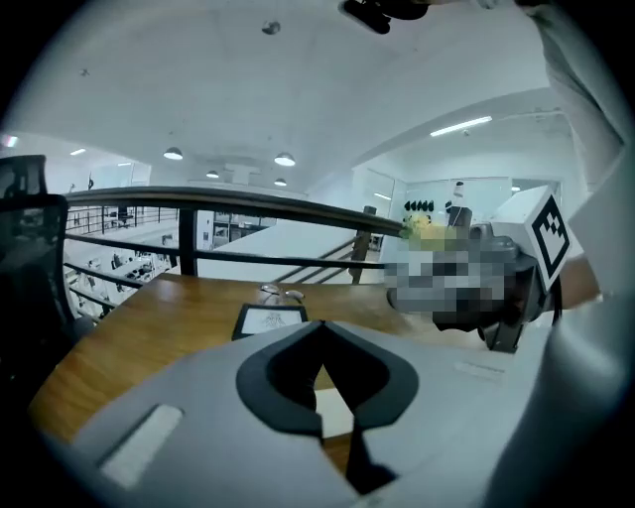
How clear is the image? It is a little soft, with dark rounded corners and a pixelated patch on the right.
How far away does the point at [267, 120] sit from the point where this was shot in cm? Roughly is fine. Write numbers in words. Two hundred eighty-two centimetres.
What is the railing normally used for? Keeping people from falling
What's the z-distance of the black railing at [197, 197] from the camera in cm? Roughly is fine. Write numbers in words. Thirty-nine centimetres.
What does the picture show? A fisheye view past a gripper with black fingers shows a wooden table beside a railing, with a framed item on the table and a bright indoor space beyond.
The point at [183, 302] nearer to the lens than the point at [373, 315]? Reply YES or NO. YES.
